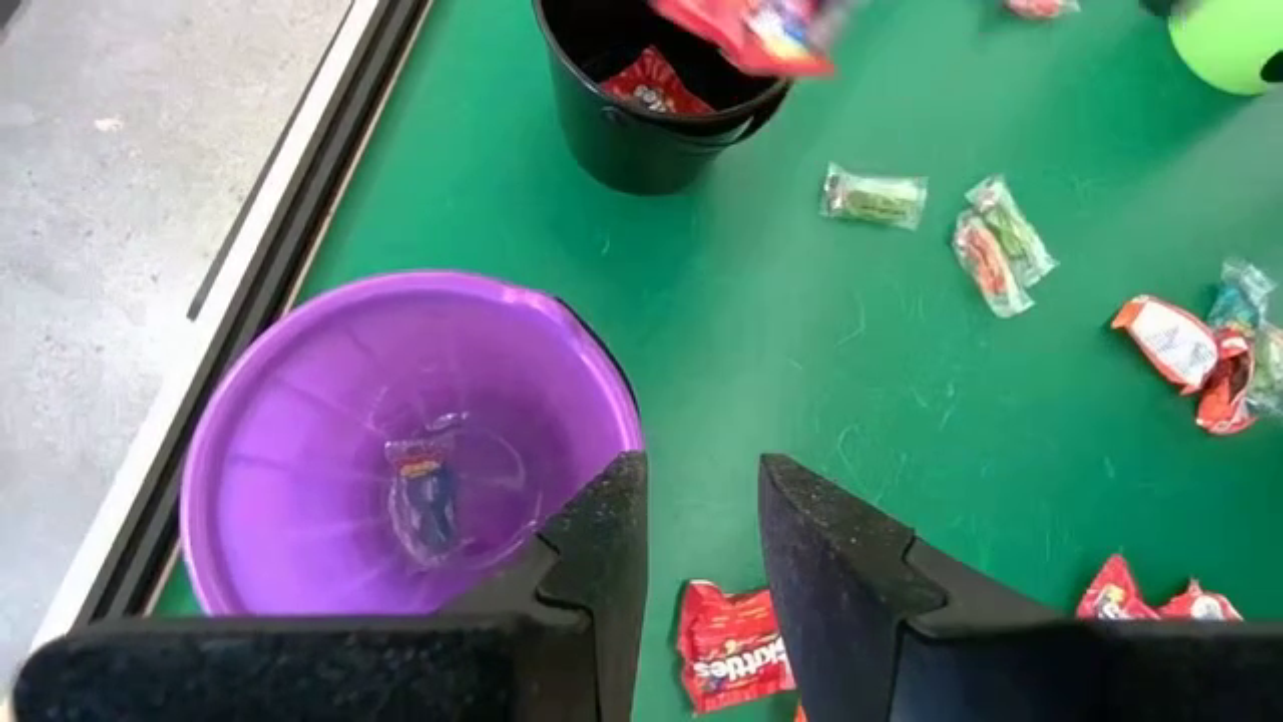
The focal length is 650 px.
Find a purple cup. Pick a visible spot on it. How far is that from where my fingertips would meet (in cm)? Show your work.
Where the fingertips would meet: at (707, 480), depth ≈ 11.0 cm
Purple cup: at (415, 349), depth ≈ 30.2 cm
Ahead = object depth − fingertip depth = 30.2 − 11.0 = 19.2 cm
Right of the fingertips ≈ -11.8 cm
Down from the fingertips ≈ -2.7 cm
Distance = √(ahead² + right² + down²) = √(19.2² + (-11.8)² + (-2.7)²) = 22.7 cm
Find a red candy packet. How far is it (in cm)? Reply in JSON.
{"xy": [736, 670], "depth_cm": 36.2}
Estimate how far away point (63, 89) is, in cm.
121.9
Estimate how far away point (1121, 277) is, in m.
0.465
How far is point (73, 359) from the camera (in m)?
1.121
